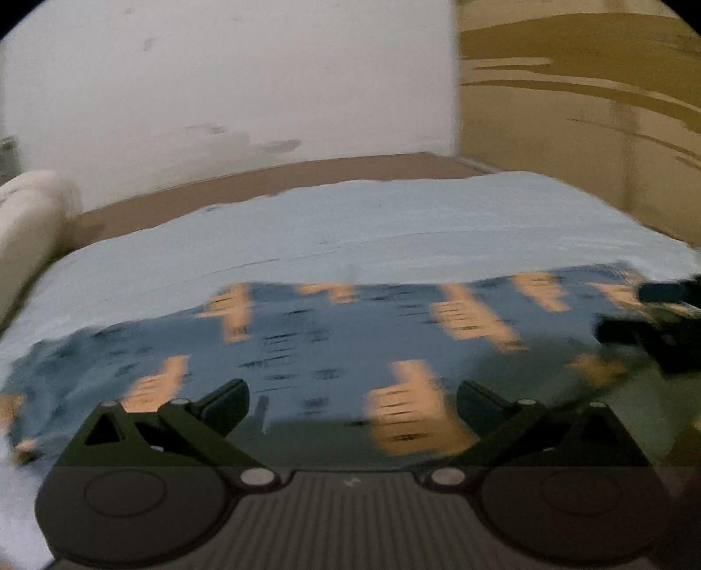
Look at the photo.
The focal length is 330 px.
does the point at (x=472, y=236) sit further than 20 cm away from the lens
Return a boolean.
True
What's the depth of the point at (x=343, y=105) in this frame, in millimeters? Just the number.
1201
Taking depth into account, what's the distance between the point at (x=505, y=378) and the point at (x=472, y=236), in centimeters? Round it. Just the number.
26
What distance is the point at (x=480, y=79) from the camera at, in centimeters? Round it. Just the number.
104
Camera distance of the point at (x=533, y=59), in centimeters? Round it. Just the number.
73
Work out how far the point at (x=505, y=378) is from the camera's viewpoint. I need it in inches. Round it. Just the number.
7
